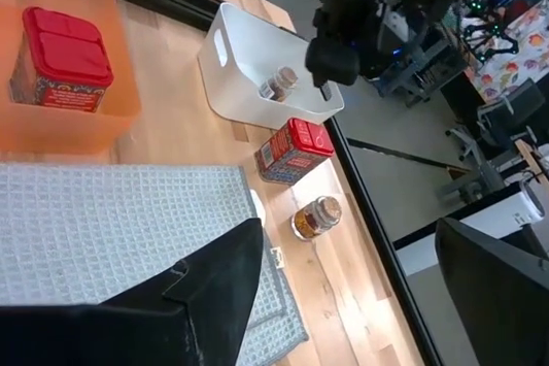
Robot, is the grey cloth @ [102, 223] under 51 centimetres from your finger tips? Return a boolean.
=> True
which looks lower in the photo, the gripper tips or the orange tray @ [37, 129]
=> The gripper tips
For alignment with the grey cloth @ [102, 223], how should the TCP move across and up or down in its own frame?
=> Left: 19.6 centimetres / down: 7.6 centimetres
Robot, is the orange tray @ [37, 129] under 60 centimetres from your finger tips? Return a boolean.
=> True
